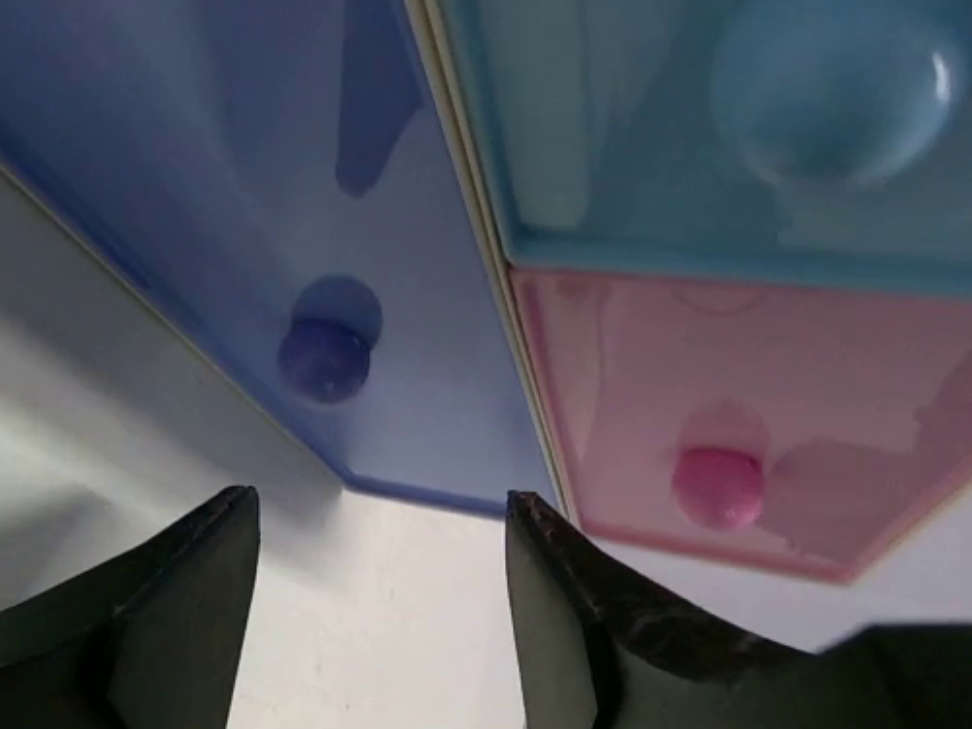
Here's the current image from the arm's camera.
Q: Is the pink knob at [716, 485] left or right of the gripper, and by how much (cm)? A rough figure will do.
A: 7cm to the right
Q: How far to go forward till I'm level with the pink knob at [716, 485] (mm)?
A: approximately 9mm
